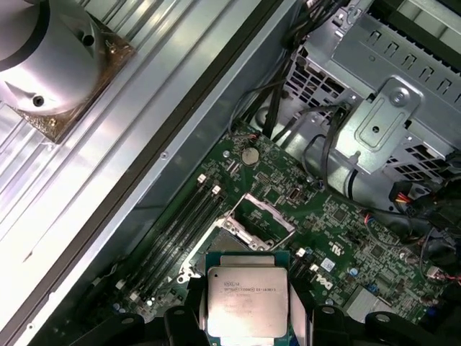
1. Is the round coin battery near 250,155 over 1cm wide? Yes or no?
yes
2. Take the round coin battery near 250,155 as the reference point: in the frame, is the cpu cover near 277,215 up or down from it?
down
